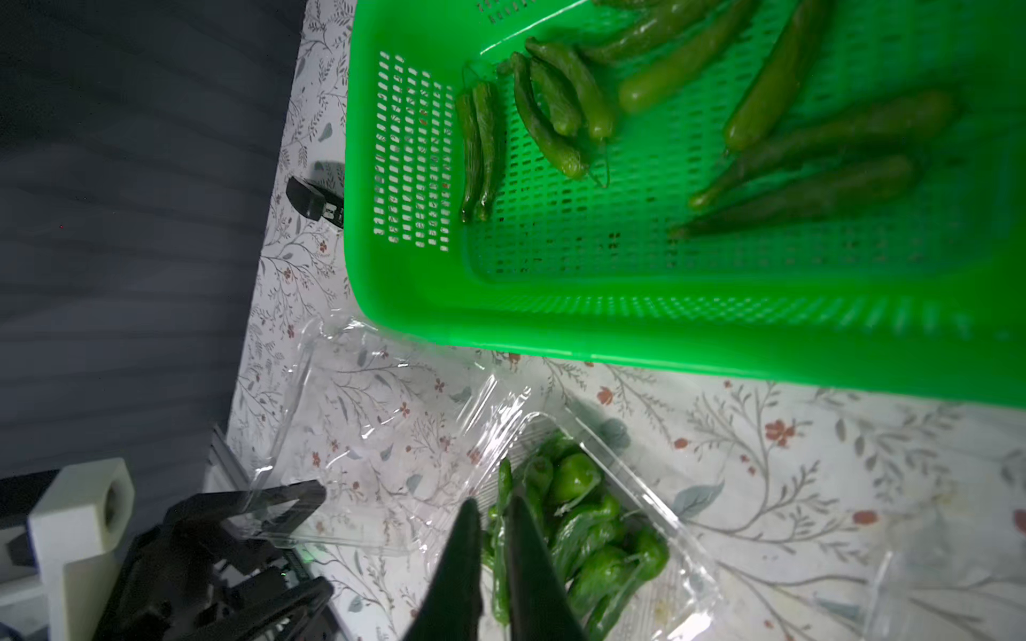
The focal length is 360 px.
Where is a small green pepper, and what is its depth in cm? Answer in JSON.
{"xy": [557, 54], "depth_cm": 24.3}
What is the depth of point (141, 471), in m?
0.55
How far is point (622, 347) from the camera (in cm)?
15.2
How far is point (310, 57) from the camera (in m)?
0.47
